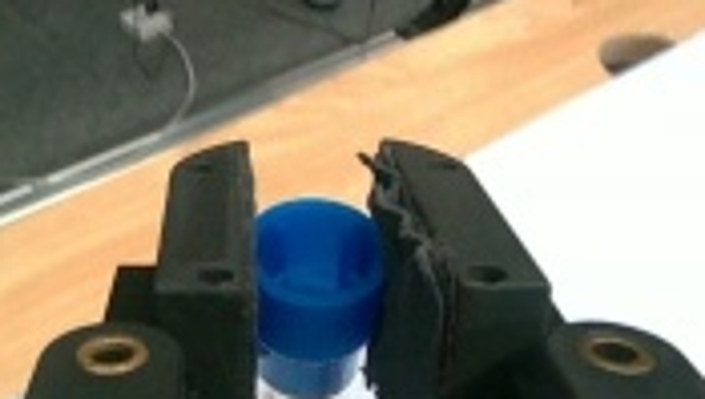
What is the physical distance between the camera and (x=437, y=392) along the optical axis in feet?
0.267

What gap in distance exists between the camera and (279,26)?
5.179 ft

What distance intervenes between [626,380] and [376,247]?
0.035 metres

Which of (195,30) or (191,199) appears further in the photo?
(195,30)

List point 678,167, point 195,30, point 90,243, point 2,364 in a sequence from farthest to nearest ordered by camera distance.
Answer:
point 195,30
point 678,167
point 90,243
point 2,364

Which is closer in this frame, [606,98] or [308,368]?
[308,368]

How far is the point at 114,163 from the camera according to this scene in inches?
50.75

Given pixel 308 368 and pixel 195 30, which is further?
pixel 195 30

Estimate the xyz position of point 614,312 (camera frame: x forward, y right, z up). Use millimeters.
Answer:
(321, 89, -39)

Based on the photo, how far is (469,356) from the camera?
80 millimetres

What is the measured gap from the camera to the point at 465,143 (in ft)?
1.365

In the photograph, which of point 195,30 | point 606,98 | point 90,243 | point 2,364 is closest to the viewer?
point 2,364

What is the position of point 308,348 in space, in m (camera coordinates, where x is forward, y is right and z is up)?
(0.096, -0.005, -0.016)

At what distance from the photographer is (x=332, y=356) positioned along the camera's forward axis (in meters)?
0.096

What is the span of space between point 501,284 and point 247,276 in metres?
0.022

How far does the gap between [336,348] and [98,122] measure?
4.377ft

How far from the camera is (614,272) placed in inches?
13.18

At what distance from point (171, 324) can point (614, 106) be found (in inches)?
14.16

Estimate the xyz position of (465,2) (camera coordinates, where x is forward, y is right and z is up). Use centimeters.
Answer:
(153.1, 18.6, 33.7)

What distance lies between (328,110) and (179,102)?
3.344 feet

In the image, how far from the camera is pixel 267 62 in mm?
1496

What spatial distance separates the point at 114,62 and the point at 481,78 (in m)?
1.139

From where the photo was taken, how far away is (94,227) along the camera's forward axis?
360mm
